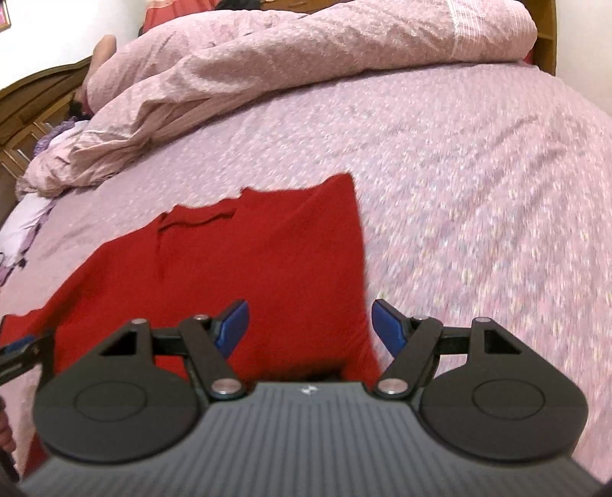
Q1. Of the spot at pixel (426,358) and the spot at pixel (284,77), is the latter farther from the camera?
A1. Yes.

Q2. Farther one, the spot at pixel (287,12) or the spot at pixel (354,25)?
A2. The spot at pixel (287,12).

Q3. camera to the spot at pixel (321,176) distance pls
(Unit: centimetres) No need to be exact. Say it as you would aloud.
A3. Thirty-four centimetres.

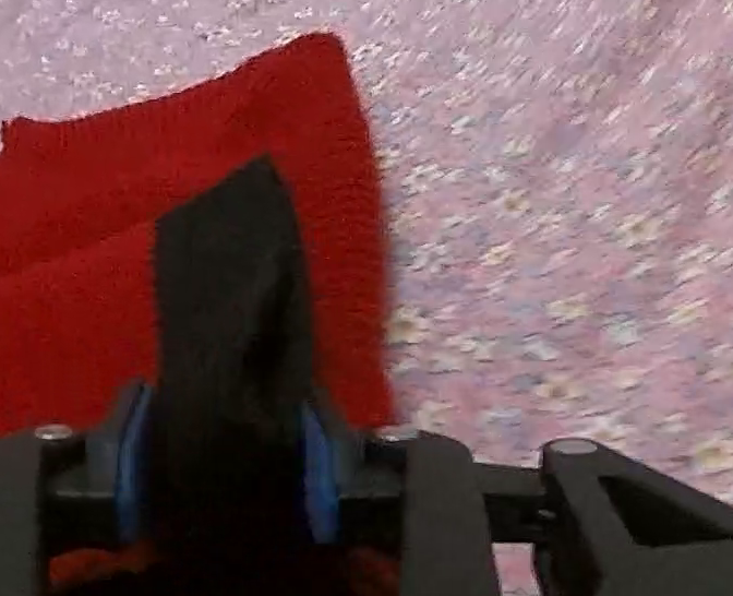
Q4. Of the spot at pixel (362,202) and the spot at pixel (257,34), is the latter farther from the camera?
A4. Yes.

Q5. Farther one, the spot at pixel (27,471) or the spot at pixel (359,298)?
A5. The spot at pixel (359,298).

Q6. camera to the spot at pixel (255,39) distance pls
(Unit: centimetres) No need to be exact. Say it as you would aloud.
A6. Thirty-five centimetres.

